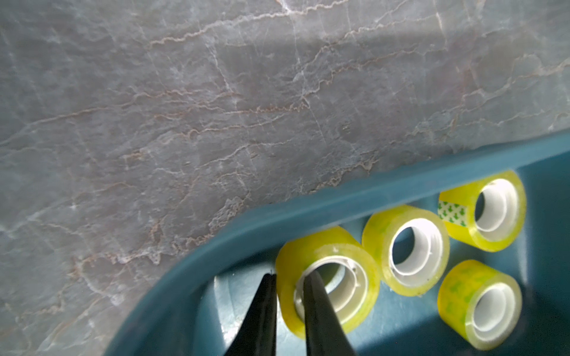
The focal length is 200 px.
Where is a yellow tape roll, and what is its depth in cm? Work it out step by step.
Pixel: (410, 277)
Edge pixels: (388, 210), (433, 285)
Apparent size = sqrt((433 - 388)^2 + (285 - 210)^2) = 87 px
True size ≈ 4.9 cm
Depth = focal length * true size / apparent size = 200 * 4.9 / 87 = 11.3 cm
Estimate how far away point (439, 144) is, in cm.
13.4
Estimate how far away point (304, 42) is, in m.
0.110
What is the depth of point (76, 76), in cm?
8.9
